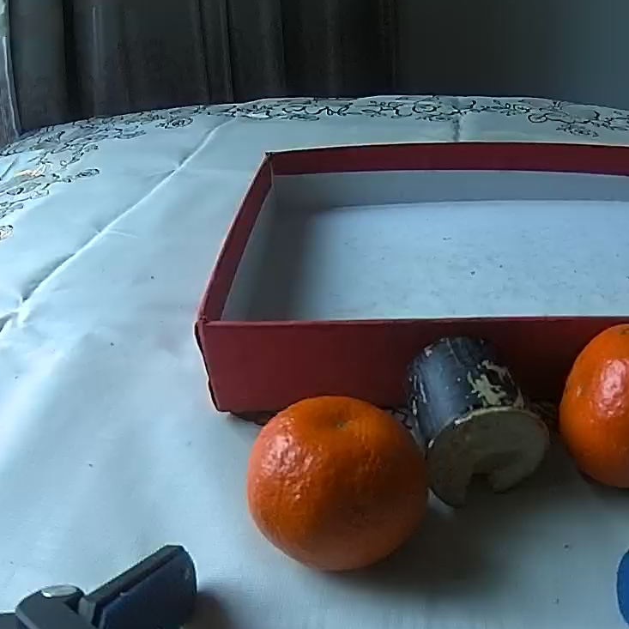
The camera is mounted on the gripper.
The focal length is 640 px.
- The location of the orange at <337, 475>: how do I move the red box at <270, 347> there, using the camera's left/right, up/down and forward/back?
- 2.6 cm right / 3.2 cm down / 5.1 cm back
- Does the orange at <337, 475> have a width smaller than 1.8 cm?
- no
